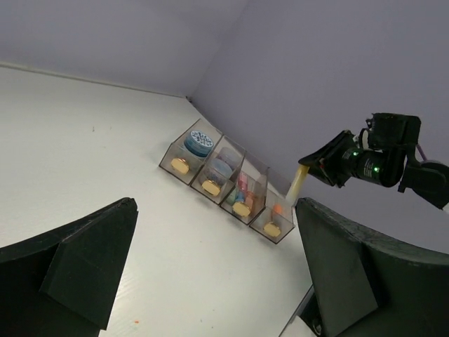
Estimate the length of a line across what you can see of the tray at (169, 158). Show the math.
Actual size ≈ 30.9 cm
Edges: (176, 139), (292, 219)
Size in pixels = √((292 - 176)² + (219 - 139)²) = 141 px
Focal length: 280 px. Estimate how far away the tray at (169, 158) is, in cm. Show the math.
Depth = focal length × actual size / size in pixels = 280 × 30.9 / 141 = 61.4 cm
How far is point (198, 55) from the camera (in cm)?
92.2
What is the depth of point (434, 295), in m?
0.054
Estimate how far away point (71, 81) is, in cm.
63.9
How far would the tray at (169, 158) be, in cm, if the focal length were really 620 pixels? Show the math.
Depth = focal length × actual size / size in pixels = 620 × 30.9 / 141 = 135.9 cm
